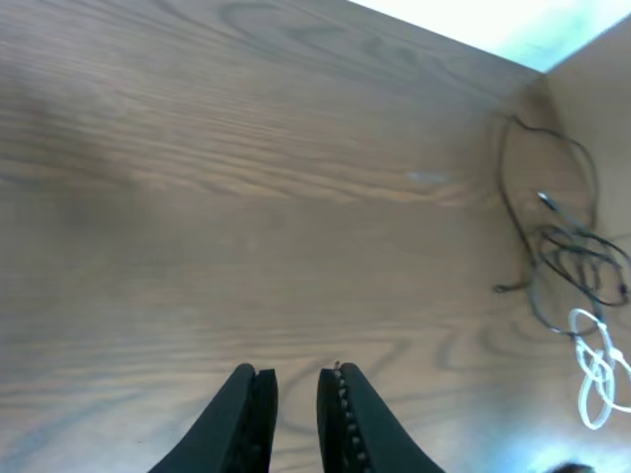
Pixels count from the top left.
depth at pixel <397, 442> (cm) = 6.3
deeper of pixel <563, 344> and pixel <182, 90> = pixel <563, 344>
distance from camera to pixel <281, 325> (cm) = 43.0
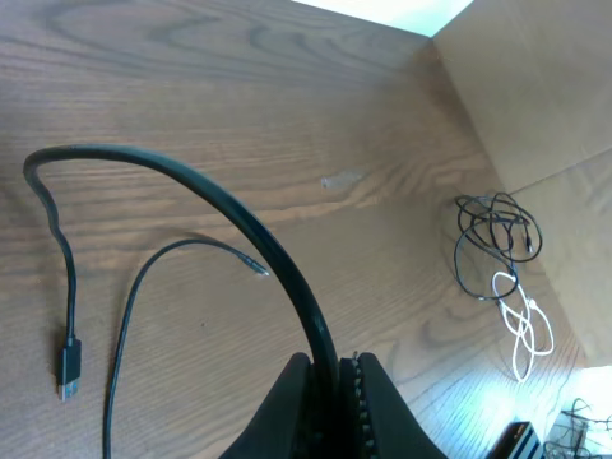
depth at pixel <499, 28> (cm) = 83.3
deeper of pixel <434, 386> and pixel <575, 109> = pixel <575, 109>
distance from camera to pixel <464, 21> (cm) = 88.0
